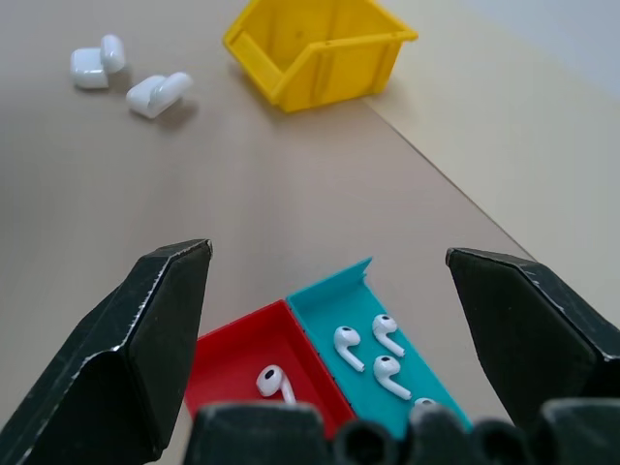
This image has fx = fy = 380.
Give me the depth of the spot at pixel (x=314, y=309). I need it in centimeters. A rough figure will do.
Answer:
26 centimeters.
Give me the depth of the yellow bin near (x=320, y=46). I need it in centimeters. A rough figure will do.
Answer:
35 centimeters.
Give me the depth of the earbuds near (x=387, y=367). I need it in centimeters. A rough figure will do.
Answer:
24 centimeters.
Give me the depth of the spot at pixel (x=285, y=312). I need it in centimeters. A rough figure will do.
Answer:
24 centimeters.
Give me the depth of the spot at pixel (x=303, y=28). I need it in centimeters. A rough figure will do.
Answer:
45 centimeters.
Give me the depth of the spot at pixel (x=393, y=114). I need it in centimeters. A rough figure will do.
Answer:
44 centimeters.
